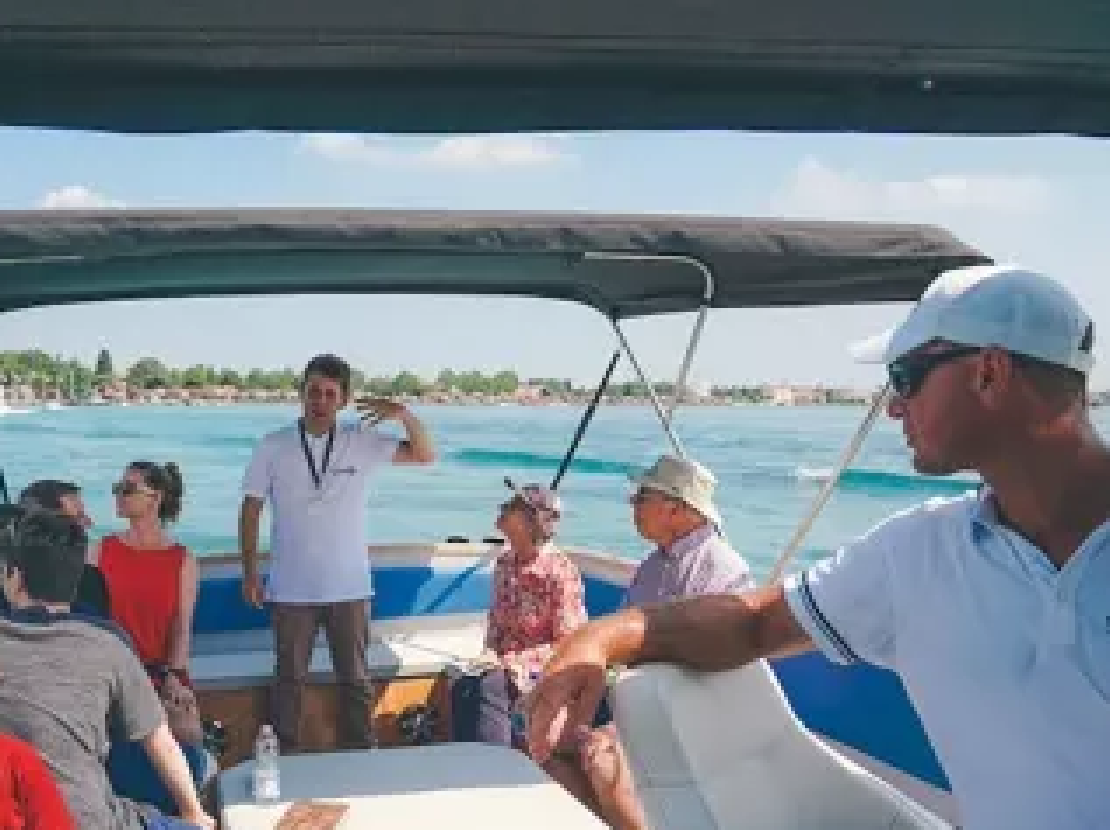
Q: Which one is more in the foreground, the white baseball cap at (992,316) or the boat canopy at (379,253)?
A: the boat canopy B: the white baseball cap
A: B
Q: What distance is the surface at (831,803) from the camera at?
A: 3.04 m B: 5.19 m C: 1.78 m D: 8.87 m
A: C
Q: Compute the depth of the surface at (968,337) in camera coordinates.
A: 0.99 m B: 2.21 m C: 3.29 m D: 1.48 m
A: D
Q: Measure the straight-line distance from the white baseball cap at (992,316) to the boat canopy at (379,253).
A: 1.36 m B: 2.28 m
A: B
Q: Would you say the surface at (1017,404) lies more than 0.6 m from where the camera is?
A: Yes B: No
A: A
Q: How far away does the surface at (302,516) sit from the point where this was shot?
A: 15.23 m B: 3.74 m C: 7.54 m D: 1.85 m
A: B
